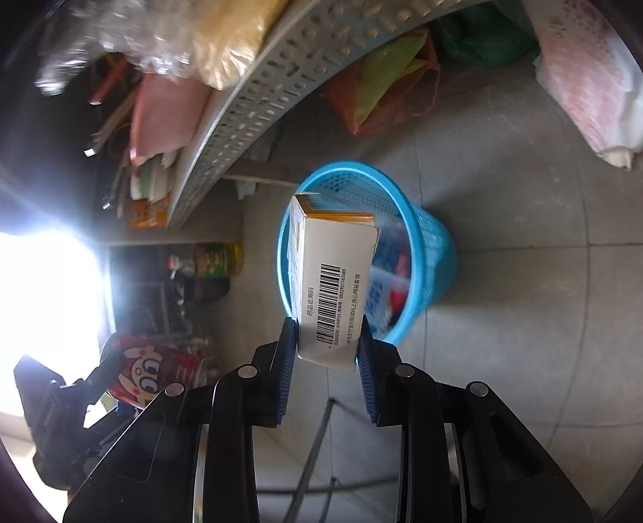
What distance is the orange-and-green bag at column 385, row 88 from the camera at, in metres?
0.319 metres
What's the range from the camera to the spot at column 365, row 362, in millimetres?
88 millimetres
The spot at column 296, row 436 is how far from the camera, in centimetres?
80.4 centimetres
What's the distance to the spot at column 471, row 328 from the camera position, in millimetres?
352 millimetres
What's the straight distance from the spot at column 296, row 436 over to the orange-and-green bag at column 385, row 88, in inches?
43.4 inches
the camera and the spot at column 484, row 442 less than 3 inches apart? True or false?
True
